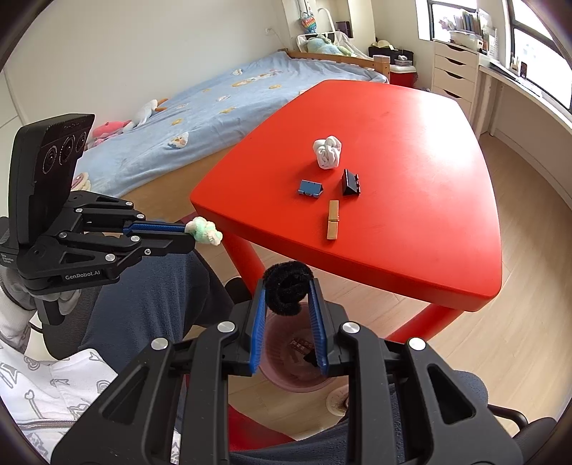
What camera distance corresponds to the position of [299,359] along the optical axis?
56.4 centimetres

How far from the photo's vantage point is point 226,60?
134.0 cm

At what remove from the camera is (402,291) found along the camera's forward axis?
22.9cm

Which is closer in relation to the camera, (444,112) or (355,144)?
(355,144)

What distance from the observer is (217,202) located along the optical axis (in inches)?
13.55

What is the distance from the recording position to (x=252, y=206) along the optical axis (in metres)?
0.32

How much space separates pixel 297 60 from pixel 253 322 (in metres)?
1.75

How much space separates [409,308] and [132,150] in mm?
1371

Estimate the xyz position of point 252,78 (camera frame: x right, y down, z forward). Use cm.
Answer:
(-22.0, -101.8, 120.1)

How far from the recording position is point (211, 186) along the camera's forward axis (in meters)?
0.38

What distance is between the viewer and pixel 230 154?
1.421 feet

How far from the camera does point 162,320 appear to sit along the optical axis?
248mm

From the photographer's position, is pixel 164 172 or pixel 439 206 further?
pixel 164 172

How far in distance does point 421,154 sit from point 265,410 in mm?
757

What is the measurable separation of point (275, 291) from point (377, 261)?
0.16m

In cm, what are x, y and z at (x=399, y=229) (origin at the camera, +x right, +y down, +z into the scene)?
(14.2, -0.3, 24.9)

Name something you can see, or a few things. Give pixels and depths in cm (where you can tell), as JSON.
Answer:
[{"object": "black fuzzy coil", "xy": [286, 290], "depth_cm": 11.3}, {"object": "pink bin", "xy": [286, 376]}]

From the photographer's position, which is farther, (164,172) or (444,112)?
(164,172)
